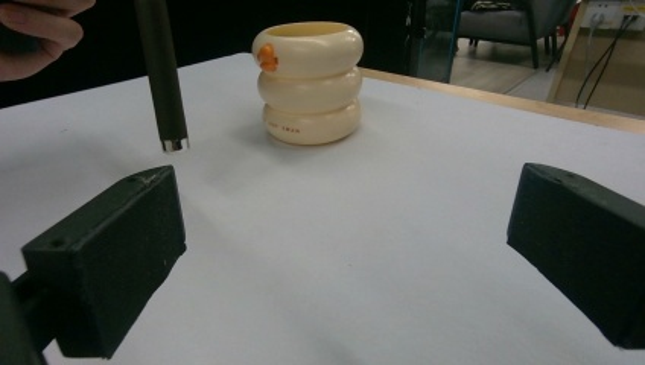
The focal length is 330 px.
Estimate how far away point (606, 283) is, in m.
0.07
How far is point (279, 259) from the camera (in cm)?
20.6
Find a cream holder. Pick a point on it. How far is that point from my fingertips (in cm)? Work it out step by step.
Where the fingertips would meet: at (347, 207), depth ≈ 11.2 cm
Cream holder: at (308, 53), depth ≈ 27.4 cm
Forward = object depth - fingertip depth = 27.4 - 11.2 = 16.2 cm
Right of the fingertips ≈ -2.0 cm
Down from the fingertips ≈ -11.6 cm
Distance = sqrt(forward^2 + right^2 + down^2) = sqrt(16.2^2 + (-2.0)^2 + (-11.6)^2) = 20.0 cm
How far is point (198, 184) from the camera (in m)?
0.28
